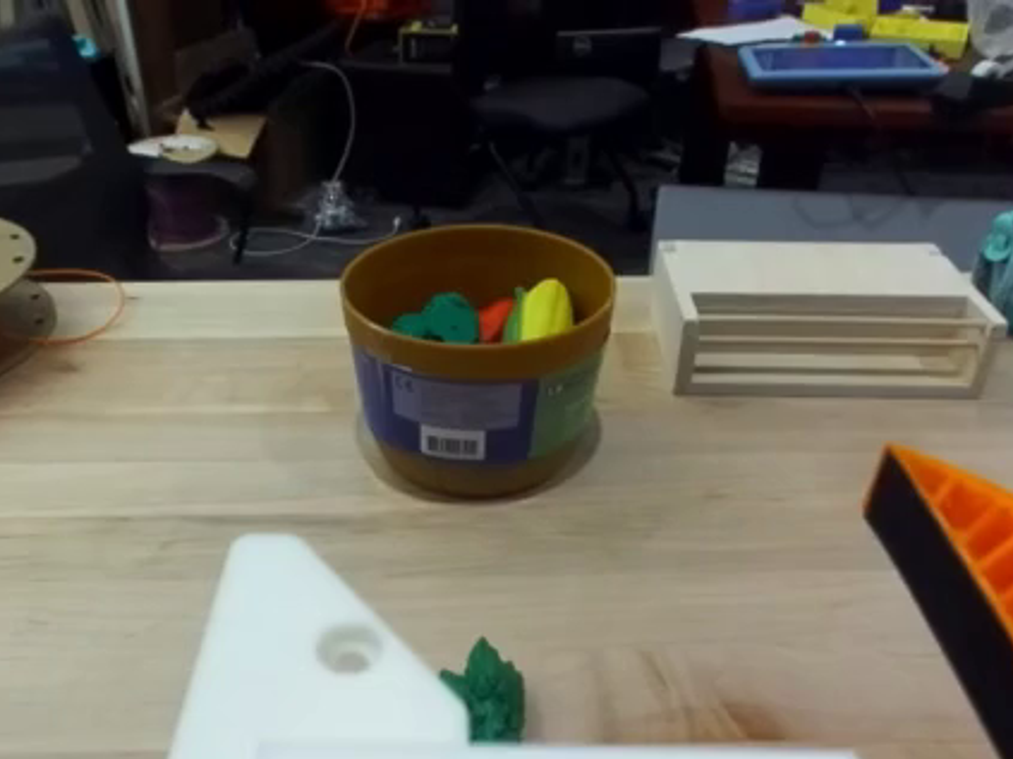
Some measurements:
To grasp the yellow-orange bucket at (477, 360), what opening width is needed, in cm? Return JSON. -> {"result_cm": 12.0}
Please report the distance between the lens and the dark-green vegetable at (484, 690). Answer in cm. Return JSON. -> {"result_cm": 32.7}
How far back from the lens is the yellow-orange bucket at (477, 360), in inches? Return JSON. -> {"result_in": 15.3}
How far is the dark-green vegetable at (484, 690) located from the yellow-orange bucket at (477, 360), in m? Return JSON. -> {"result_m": 0.143}
